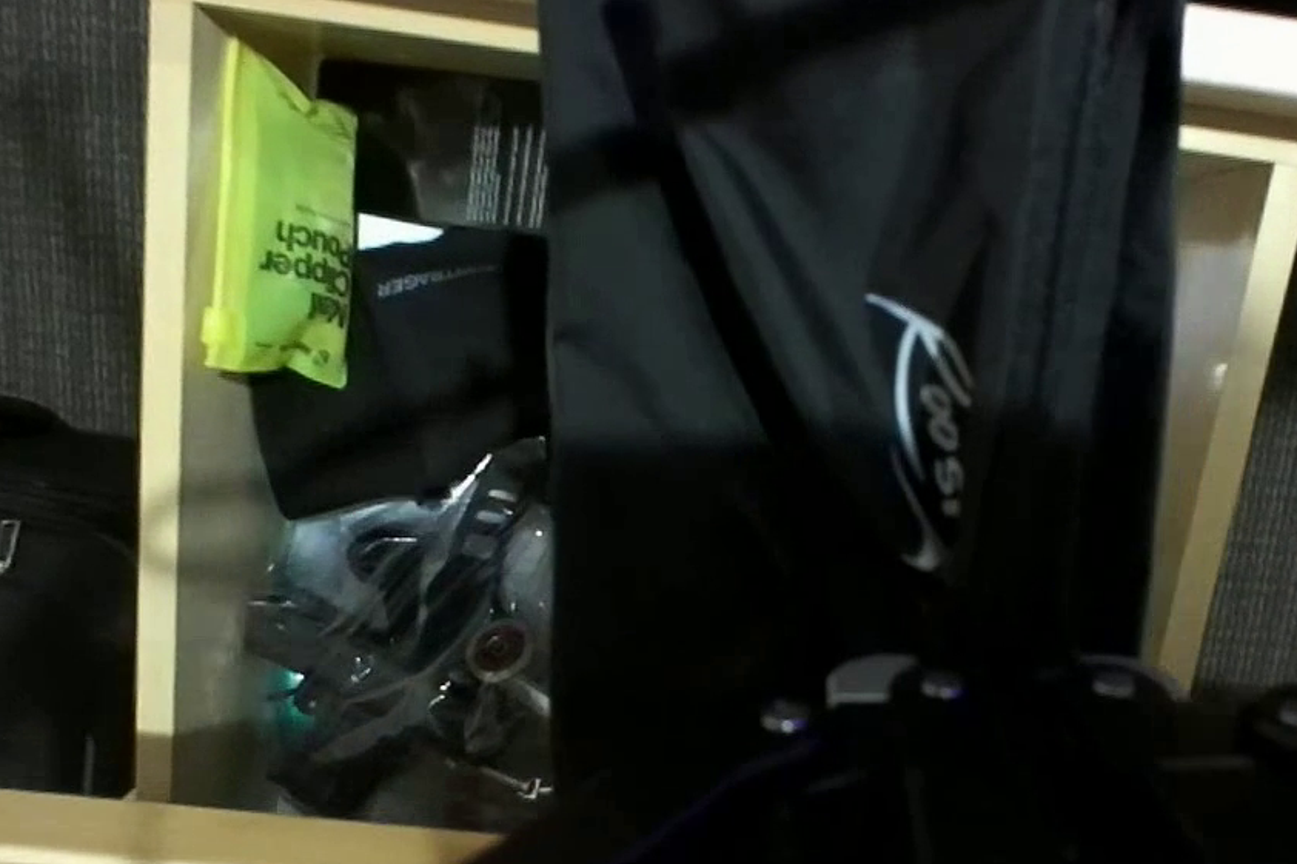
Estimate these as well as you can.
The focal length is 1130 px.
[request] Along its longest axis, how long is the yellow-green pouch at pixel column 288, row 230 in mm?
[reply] close to 93 mm
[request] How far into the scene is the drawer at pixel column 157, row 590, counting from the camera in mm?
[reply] Around 349 mm.
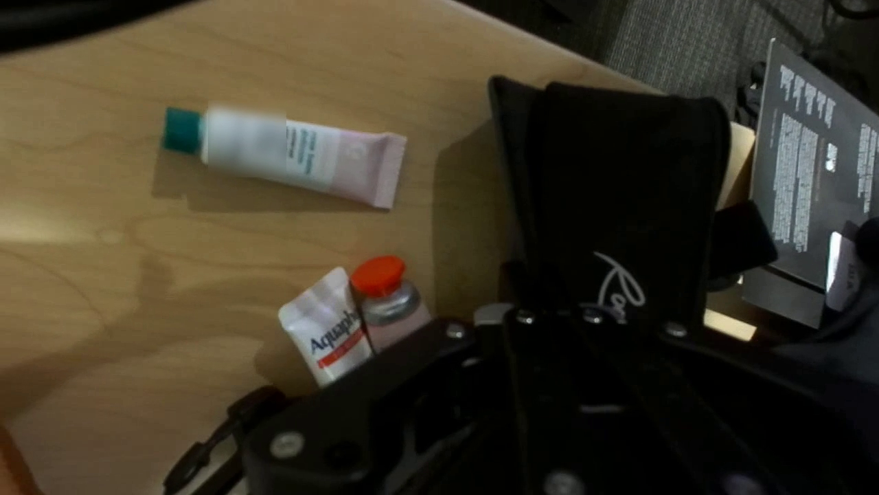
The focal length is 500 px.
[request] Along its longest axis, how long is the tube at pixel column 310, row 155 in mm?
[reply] close to 67 mm
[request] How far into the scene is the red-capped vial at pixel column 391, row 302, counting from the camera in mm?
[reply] Around 162 mm.
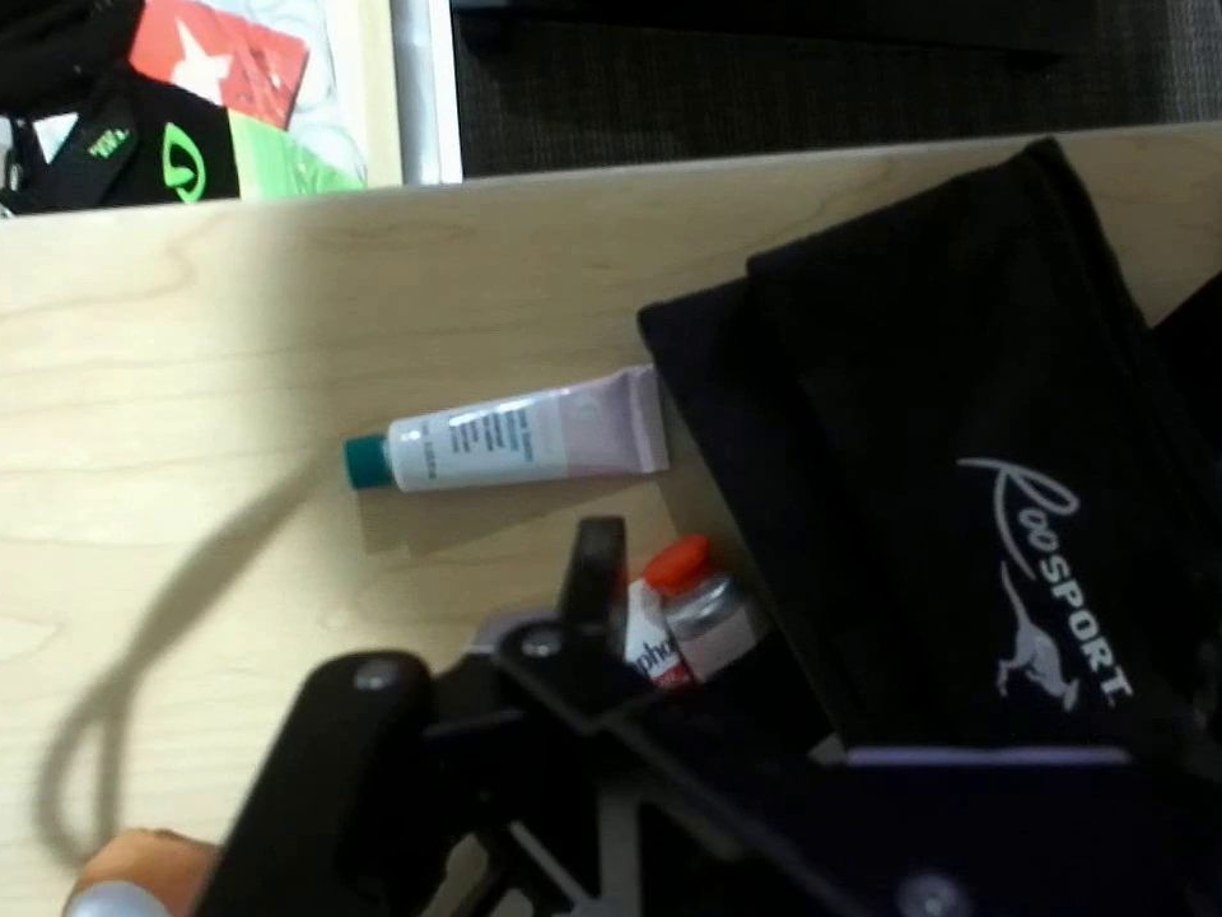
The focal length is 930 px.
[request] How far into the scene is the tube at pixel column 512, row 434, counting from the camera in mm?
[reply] Around 203 mm.
